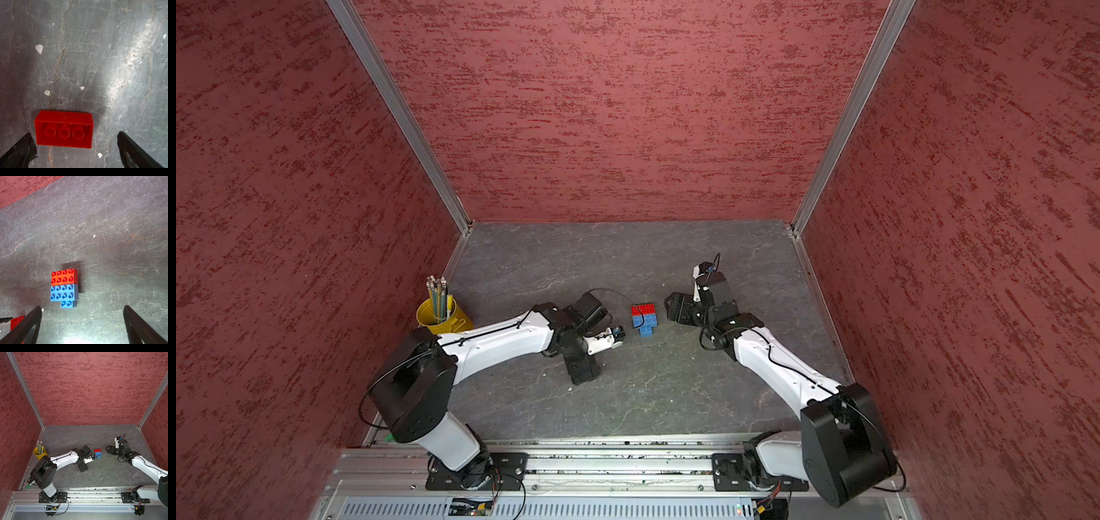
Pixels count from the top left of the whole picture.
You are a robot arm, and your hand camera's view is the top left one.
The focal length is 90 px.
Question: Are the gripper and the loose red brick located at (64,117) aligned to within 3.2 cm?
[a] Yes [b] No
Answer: [a] Yes

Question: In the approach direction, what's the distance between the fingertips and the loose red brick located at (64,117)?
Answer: 0.018 m

